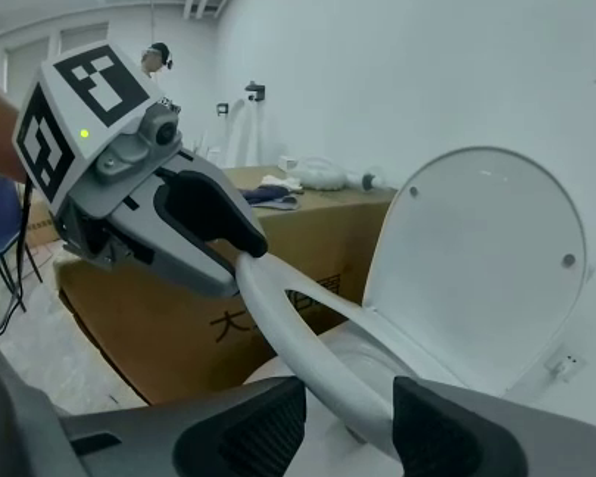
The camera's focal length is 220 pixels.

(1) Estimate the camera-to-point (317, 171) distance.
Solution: 661 millimeters
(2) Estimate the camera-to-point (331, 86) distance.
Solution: 893 millimeters
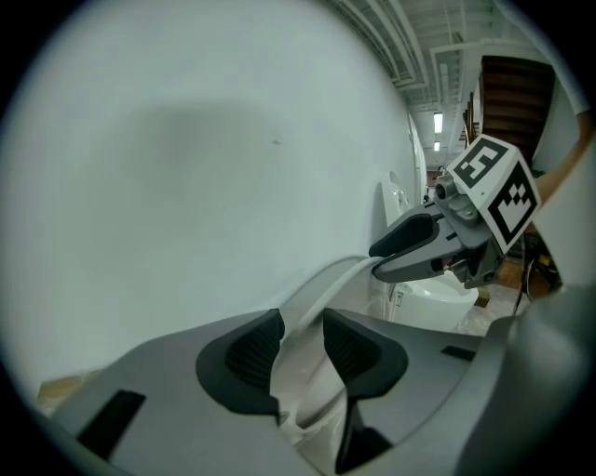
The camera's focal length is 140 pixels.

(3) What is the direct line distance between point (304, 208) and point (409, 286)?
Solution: 697 millimeters
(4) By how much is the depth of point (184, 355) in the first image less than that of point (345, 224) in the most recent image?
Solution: 140 millimeters
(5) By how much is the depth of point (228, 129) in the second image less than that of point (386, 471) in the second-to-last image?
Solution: 63 millimeters
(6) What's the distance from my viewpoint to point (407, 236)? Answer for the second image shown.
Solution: 171 millimeters
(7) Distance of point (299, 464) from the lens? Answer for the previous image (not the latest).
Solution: 353 millimeters
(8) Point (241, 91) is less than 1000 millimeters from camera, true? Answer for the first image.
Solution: No
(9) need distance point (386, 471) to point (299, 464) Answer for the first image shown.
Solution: 200 millimeters
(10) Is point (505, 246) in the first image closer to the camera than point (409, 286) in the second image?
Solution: Yes
